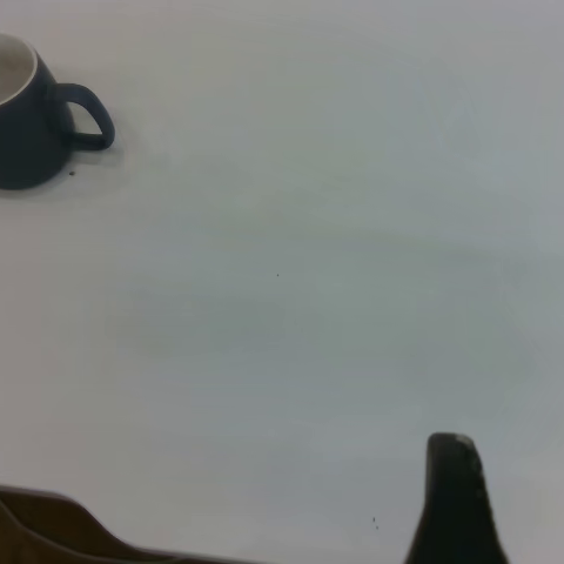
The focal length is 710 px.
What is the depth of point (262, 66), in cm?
63.5
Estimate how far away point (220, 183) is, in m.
0.572
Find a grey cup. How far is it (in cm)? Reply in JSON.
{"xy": [7, 112], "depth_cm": 49.4}
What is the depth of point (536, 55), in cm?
64.6
